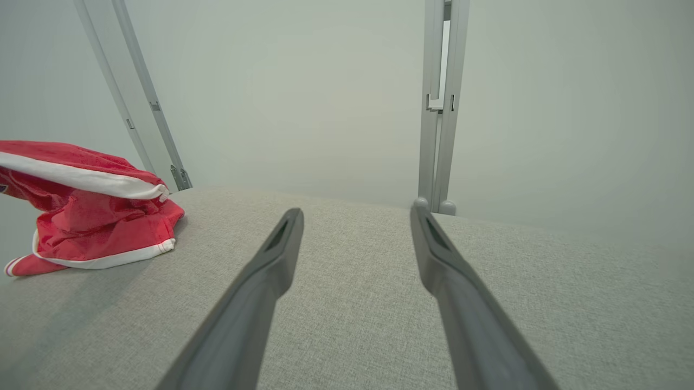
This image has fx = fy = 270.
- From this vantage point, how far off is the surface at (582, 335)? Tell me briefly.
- The surface at (582, 335) sits about 8.6 inches away.
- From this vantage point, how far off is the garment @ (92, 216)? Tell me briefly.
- The garment @ (92, 216) sits about 13.3 inches away.
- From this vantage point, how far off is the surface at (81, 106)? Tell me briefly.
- The surface at (81, 106) sits about 30.9 inches away.
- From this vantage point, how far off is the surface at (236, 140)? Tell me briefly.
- The surface at (236, 140) sits about 35.4 inches away.
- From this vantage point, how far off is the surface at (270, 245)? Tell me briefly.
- The surface at (270, 245) sits about 3.6 inches away.
